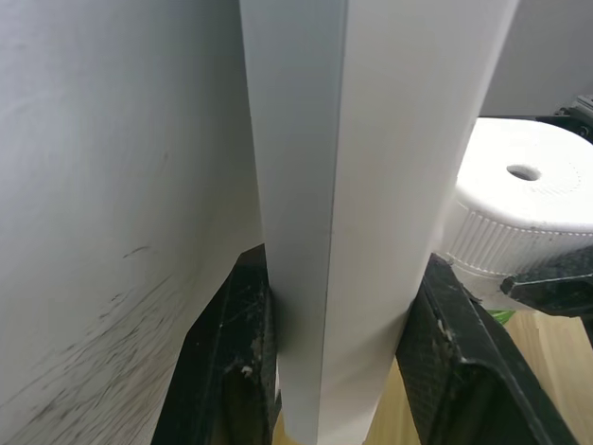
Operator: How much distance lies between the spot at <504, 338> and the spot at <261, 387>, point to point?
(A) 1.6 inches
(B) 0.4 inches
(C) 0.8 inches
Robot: (A) 1.6 inches
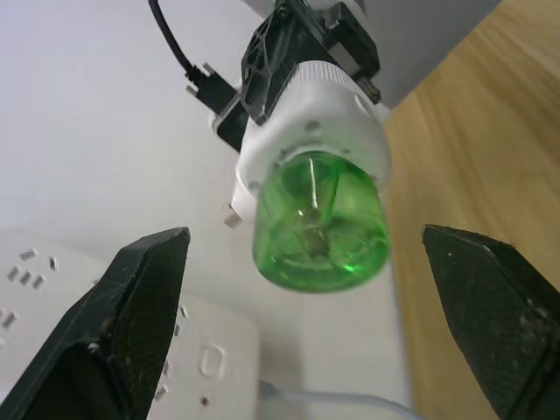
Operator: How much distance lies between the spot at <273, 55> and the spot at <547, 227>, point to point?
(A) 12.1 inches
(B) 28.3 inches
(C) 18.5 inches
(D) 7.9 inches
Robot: (A) 12.1 inches
